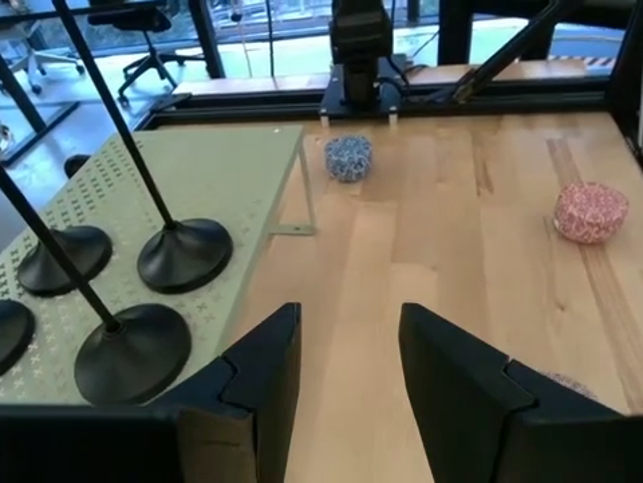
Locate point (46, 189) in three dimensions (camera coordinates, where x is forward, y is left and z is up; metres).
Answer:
(2.326, 1.514, 0.283)

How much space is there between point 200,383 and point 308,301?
38.8 cm

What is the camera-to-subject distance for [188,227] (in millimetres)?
315

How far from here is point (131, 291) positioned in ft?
0.98

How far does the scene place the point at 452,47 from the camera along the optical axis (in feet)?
3.28

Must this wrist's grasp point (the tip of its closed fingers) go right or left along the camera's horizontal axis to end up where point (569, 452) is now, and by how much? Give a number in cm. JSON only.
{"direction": "right", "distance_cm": 2.0}

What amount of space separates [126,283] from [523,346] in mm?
332

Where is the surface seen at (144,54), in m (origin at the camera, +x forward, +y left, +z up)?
(3.421, 1.422, 1.495)

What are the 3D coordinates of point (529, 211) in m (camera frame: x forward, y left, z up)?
(0.505, -0.240, 0.035)

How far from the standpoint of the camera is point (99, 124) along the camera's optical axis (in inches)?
111.59

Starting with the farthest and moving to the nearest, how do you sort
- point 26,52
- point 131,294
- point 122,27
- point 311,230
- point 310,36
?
point 26,52
point 310,36
point 122,27
point 311,230
point 131,294

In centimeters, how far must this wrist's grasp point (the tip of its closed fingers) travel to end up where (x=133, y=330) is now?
18.3

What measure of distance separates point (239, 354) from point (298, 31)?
341.7 cm

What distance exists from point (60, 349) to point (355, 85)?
21.38 inches

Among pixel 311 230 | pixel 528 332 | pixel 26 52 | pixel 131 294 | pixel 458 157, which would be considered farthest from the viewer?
pixel 26 52

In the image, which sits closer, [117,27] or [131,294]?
[131,294]

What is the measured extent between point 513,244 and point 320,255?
0.21 meters

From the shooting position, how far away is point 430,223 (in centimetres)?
51.1

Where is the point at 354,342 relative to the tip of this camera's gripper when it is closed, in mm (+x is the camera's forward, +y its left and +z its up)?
(298, -23, -75)

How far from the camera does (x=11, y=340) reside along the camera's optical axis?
0.872ft

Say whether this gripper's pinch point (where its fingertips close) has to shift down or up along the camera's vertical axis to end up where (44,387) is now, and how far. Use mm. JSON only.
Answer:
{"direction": "down", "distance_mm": 67}

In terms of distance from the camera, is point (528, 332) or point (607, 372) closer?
point (607, 372)

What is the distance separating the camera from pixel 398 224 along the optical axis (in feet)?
1.69

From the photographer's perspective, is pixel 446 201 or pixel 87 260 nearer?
pixel 87 260

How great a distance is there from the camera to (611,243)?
0.46m

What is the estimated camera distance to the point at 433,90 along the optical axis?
69.9 cm

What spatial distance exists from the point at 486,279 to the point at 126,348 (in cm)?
34.4
